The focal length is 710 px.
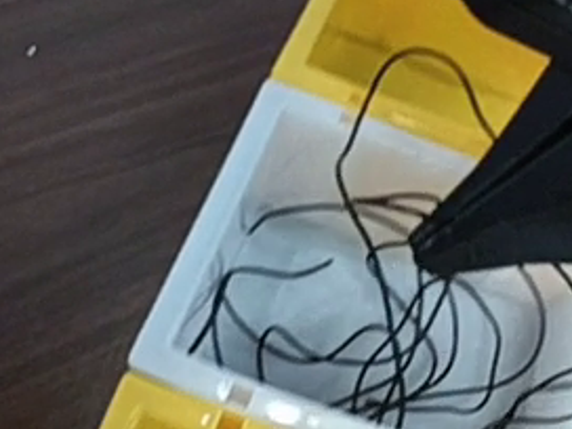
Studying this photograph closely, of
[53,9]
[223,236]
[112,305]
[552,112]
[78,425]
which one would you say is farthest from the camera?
[53,9]

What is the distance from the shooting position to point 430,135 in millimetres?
263

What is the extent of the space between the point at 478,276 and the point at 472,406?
59mm

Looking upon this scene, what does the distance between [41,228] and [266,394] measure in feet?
0.490

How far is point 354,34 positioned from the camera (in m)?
0.380

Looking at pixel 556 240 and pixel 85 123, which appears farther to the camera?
pixel 85 123

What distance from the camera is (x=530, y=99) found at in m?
0.179

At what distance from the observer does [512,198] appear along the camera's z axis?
18.0 centimetres

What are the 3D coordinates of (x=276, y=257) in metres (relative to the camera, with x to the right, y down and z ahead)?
(-0.004, 0.019, 0.314)

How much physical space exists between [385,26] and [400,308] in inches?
6.05

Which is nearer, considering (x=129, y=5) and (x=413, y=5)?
(x=413, y=5)

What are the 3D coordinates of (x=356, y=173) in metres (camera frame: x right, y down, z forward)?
(0.028, -0.016, 0.275)

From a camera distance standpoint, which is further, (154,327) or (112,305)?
(112,305)

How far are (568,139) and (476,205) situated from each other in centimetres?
3.2

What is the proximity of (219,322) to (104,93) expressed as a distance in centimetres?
13.3

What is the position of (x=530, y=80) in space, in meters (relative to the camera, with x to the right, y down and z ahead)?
(0.134, -0.071, 0.365)

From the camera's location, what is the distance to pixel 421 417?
28.9cm

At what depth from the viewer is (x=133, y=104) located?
34.5 centimetres

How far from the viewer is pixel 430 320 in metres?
0.309

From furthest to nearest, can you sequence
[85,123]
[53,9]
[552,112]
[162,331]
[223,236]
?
[53,9] > [85,123] > [223,236] > [162,331] > [552,112]

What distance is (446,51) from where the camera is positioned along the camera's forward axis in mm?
368

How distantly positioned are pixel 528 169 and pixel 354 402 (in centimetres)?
14.8

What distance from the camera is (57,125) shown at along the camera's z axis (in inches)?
13.09
